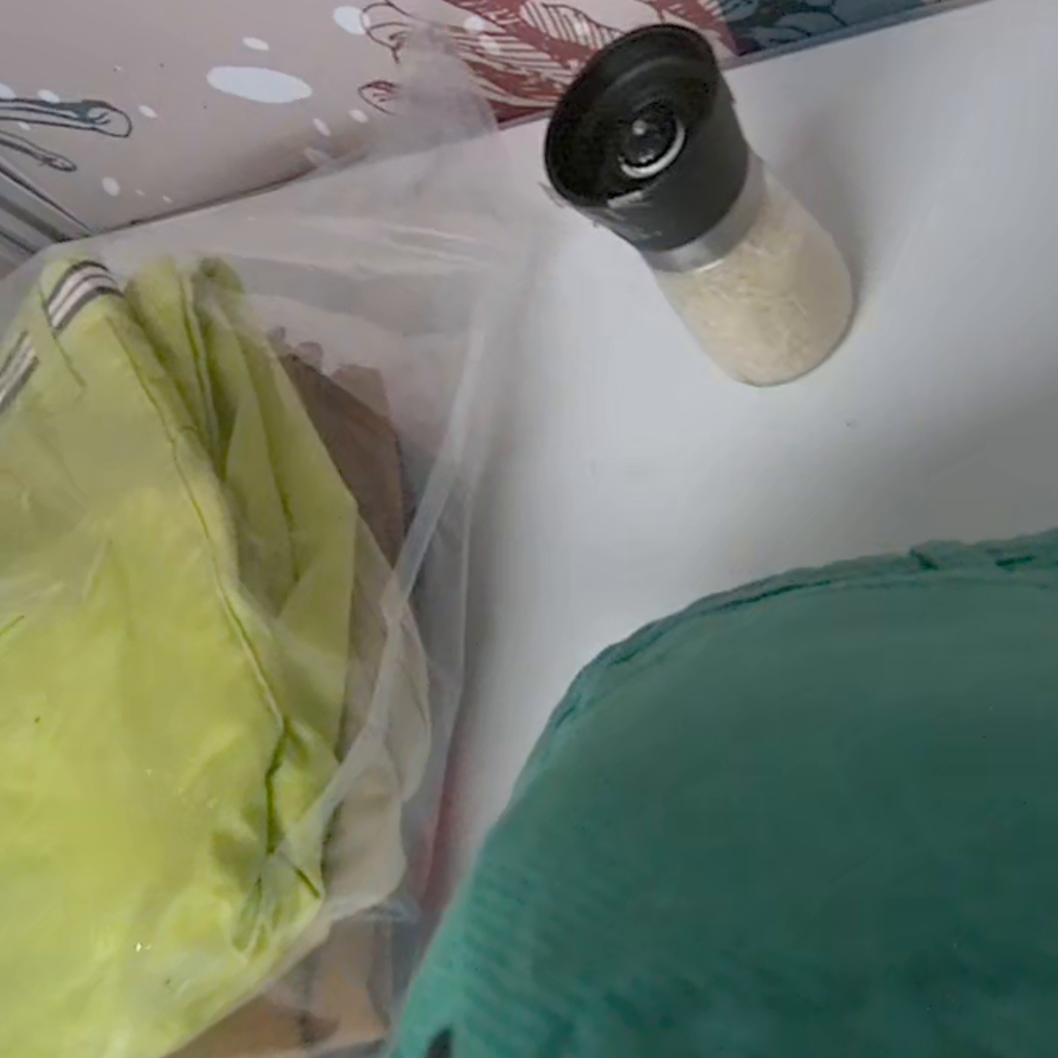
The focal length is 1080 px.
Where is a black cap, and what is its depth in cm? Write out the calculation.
Pixel: (646, 149)
Opposite edges: (608, 47), (679, 245)
Apparent size = √((679 − 608)² + (245 − 47)²) = 210 px
Real size ≈ 6.6 cm
Distance from the camera = focal length × real size / apparent size = 1080 × 6.6 / 210 = 33.9 cm
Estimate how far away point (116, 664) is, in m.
0.38
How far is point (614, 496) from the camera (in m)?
0.45
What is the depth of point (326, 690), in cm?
36.6
